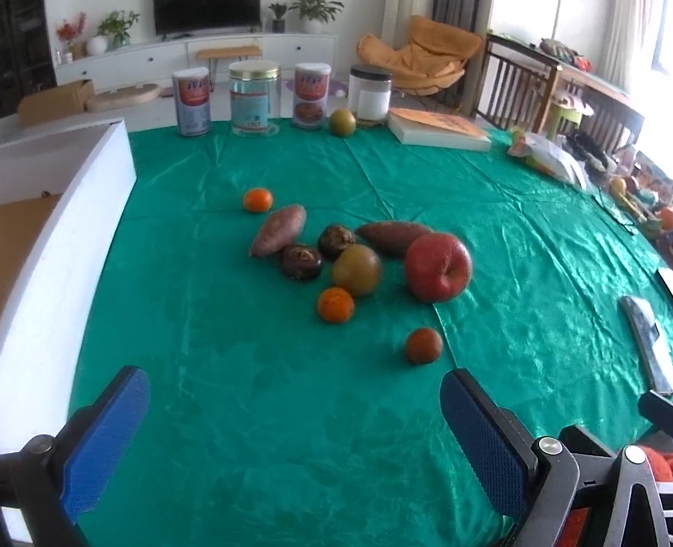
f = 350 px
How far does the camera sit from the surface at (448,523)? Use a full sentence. The range from the camera to the surface at (448,523) is 20 centimeters.
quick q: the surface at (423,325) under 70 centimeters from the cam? yes
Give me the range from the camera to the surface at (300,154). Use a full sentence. The camera sees the surface at (300,154) at a depth of 54 centimeters.
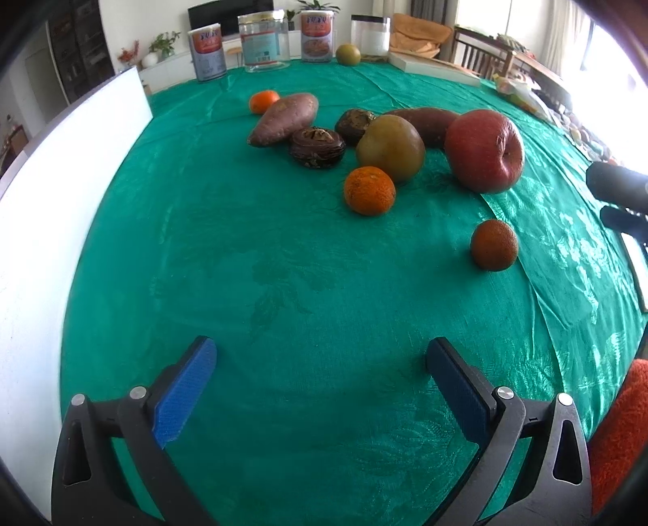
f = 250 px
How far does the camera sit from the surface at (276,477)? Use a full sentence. The range from the camera to the surface at (276,477) is 8 centimeters.
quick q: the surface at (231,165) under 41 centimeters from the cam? yes
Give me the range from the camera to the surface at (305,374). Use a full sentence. The camera sees the surface at (305,374) at a depth of 11 centimeters.
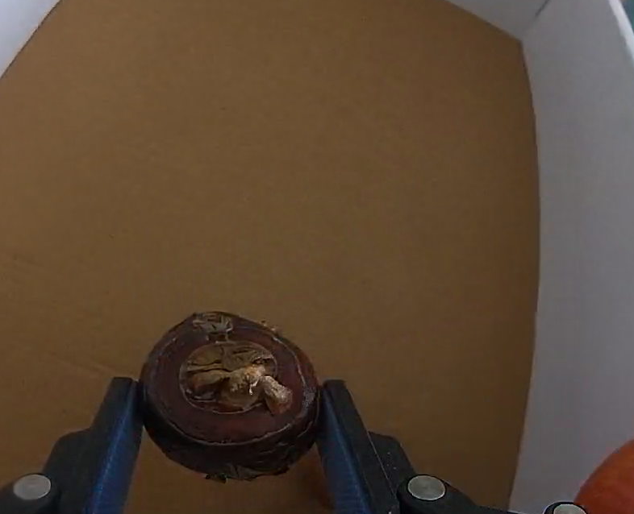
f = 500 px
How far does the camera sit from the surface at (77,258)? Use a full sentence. The range from the camera to the surface at (77,258) is 17 centimeters.
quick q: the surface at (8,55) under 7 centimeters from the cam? no
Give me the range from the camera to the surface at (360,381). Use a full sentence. The camera sees the surface at (360,381) at a depth of 19 centimeters.
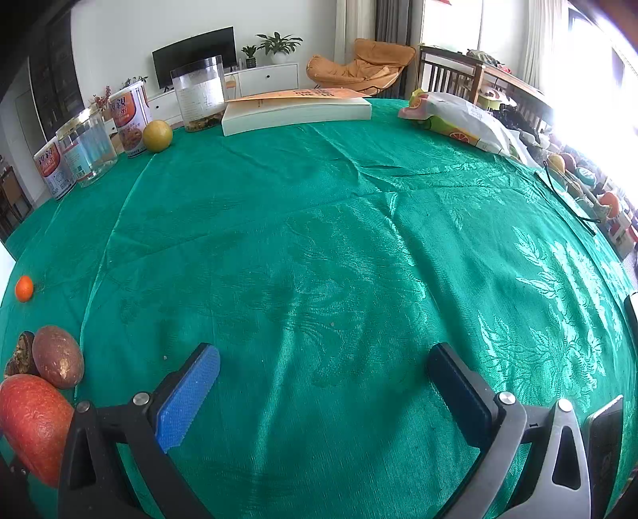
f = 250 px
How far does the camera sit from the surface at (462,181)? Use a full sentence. The range from the camera to the surface at (462,181) is 20 centimeters.
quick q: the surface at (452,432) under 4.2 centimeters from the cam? no
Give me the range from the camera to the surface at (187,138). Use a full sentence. The camera sees the surface at (187,138) at a depth of 29 centimeters.
